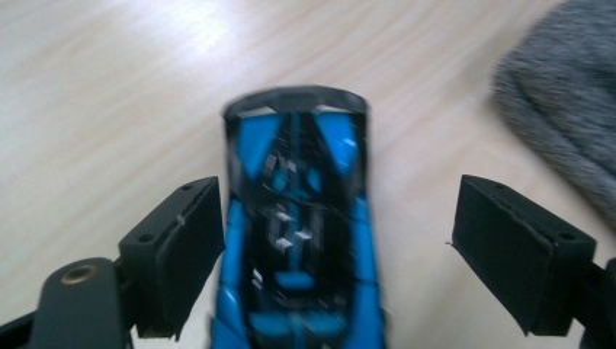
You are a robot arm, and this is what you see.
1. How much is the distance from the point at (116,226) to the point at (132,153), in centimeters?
4.3 cm
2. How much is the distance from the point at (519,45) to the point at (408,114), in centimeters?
6.4 cm
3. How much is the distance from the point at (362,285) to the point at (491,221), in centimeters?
5.5 cm
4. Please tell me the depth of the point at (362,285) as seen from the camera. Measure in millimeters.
117 mm
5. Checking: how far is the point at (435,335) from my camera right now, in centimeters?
13.3 cm
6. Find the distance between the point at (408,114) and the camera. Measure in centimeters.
18.3 cm
